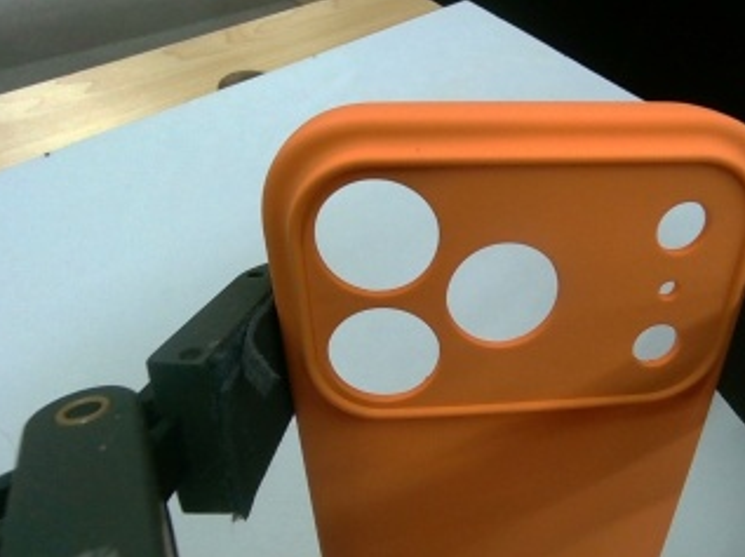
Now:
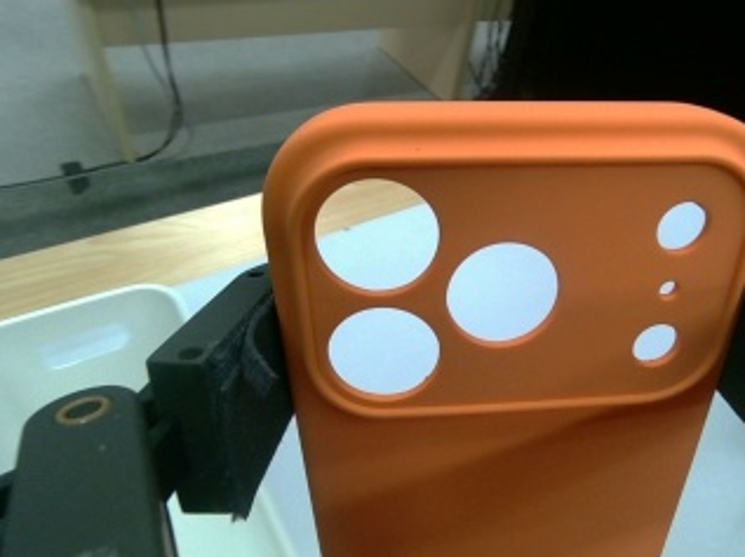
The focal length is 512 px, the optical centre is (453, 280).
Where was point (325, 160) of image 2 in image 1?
moved
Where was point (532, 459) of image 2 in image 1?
moved
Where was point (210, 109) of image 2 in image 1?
[12, 48]
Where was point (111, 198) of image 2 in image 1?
out of view
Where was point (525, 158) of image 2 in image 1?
moved
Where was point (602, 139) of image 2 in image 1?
moved
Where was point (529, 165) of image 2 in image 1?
moved
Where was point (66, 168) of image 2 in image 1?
out of view
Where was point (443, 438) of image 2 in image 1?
moved
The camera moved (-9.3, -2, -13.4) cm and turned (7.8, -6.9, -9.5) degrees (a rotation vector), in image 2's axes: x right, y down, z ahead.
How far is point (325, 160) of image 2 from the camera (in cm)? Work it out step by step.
Match in image 1: it moved, so can't triangulate
Estimated depth: about 5.9 cm
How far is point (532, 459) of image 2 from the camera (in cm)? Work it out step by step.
Match in image 1: it moved, so can't triangulate
Estimated depth: about 7.9 cm
